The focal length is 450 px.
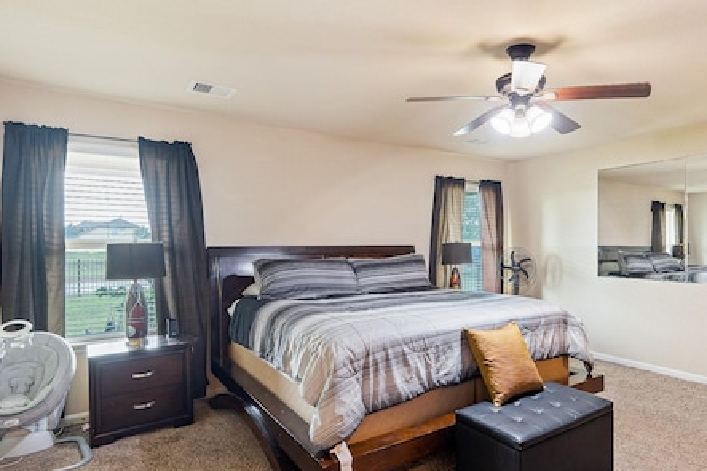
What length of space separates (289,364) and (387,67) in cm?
190

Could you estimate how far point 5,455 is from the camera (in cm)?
296

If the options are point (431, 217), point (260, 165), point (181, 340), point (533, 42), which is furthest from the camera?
point (431, 217)

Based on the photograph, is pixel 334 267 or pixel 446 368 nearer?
pixel 446 368

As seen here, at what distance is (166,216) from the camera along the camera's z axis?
3840 mm

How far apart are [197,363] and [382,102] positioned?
259cm

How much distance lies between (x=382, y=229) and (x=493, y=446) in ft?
10.5

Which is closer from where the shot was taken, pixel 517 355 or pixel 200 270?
pixel 517 355

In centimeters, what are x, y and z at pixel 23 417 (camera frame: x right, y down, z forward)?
(-183, 103, 278)

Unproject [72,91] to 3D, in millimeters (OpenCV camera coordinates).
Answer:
(-2006, -1033, 3644)

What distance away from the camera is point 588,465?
2.09 m

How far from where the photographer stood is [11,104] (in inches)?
138

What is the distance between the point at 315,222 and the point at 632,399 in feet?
10.7

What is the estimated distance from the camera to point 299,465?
88.5 inches

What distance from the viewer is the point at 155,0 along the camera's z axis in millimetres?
2268

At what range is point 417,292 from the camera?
3898 millimetres

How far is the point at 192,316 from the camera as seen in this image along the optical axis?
384cm

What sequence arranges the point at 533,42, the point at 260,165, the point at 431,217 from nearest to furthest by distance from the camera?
the point at 533,42 → the point at 260,165 → the point at 431,217

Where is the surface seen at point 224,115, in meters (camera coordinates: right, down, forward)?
(-1.08, -1.02, 4.13)

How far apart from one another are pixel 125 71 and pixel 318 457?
267cm

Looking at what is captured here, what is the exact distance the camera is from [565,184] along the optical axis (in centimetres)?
516

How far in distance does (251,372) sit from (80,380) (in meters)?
1.32

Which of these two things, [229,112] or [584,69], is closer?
[584,69]
